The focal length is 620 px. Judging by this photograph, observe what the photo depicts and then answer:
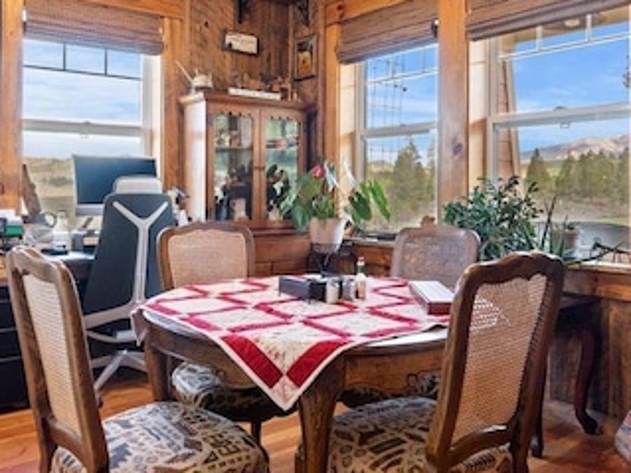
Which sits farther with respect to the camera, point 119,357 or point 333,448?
point 119,357

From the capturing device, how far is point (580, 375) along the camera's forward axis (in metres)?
2.80

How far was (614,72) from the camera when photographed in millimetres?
2939

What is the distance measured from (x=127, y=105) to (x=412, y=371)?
3147 millimetres

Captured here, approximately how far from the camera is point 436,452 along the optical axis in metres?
1.38

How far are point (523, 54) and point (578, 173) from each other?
28.4 inches

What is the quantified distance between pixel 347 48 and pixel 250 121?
2.75ft

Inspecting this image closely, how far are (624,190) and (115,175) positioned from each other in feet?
9.05

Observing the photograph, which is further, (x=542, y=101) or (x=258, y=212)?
(x=258, y=212)

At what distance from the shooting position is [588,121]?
120 inches

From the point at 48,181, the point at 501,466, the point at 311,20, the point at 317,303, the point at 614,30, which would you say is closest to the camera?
the point at 501,466

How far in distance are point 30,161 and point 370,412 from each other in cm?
278

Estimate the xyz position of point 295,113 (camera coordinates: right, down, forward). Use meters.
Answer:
(-0.14, -0.89, 4.39)

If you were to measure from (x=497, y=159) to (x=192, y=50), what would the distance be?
217cm

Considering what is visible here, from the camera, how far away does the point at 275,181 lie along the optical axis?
429 cm

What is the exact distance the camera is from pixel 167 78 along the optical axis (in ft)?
13.4

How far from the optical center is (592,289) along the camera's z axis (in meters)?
2.90

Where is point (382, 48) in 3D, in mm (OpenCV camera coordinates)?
(433, -1223, 3933)

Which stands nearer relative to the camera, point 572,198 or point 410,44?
point 572,198

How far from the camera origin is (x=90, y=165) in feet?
11.7

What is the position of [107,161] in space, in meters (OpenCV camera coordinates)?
(-1.24, -0.45, 3.64)

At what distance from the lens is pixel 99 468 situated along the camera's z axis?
133 cm

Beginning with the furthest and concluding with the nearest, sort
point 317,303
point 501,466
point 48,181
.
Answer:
point 48,181 > point 317,303 > point 501,466
